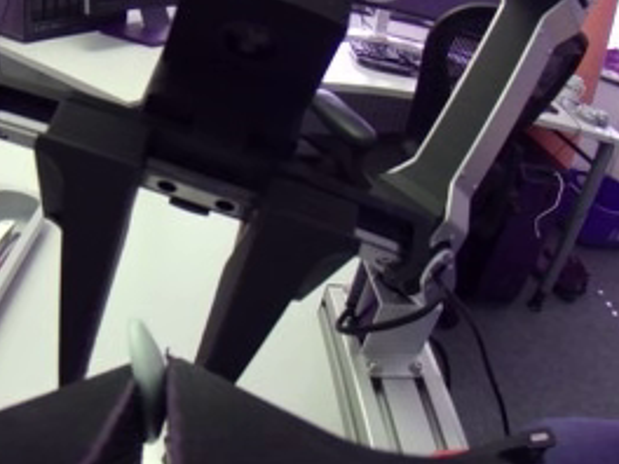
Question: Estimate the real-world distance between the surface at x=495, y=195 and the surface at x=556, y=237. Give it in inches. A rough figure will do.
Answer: 44 in

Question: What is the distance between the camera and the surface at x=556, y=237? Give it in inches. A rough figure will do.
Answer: 89 in

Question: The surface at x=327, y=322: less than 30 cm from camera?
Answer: no

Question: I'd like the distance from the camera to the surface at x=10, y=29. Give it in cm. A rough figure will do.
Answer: 113 cm

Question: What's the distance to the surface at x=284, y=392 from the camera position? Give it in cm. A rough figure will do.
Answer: 44 cm

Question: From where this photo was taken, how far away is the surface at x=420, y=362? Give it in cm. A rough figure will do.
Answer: 45 cm

